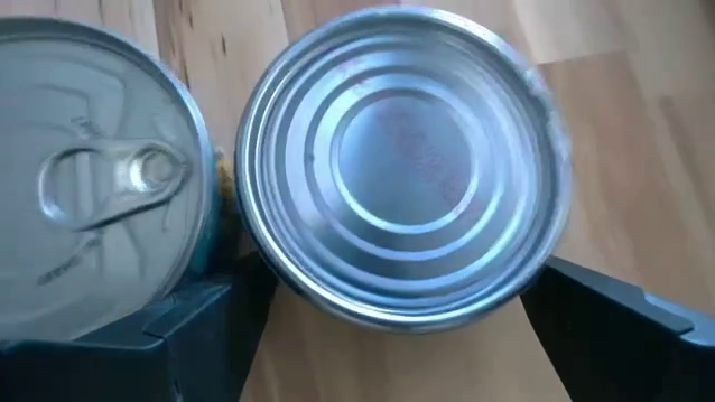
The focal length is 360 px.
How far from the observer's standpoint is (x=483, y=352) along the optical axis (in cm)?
11.0

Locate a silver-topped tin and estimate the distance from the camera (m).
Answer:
[402,156], 0.087 m

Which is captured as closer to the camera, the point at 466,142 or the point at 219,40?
the point at 466,142

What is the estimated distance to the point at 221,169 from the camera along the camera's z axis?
11.5cm

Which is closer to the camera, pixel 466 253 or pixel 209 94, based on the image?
pixel 466 253

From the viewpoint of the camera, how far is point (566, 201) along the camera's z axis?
0.08 m

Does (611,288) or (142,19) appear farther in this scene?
(142,19)

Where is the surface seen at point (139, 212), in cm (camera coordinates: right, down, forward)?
(-5.1, 0.3, 8.6)

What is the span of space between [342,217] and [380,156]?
0.02m

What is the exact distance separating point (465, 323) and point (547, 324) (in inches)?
1.06

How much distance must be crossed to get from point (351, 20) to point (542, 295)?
0.270ft

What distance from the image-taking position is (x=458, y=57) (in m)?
0.09

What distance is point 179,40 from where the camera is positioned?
0.409ft

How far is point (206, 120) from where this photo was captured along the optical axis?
11.9 cm

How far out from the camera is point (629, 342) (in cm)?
6.5

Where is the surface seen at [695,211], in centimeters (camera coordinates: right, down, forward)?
(11.8, 0.4, 12.4)

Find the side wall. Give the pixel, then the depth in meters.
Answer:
[535, 262], 0.079 meters

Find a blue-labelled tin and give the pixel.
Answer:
(89, 190)

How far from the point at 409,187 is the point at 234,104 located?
0.07m

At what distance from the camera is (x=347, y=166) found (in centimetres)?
8.5
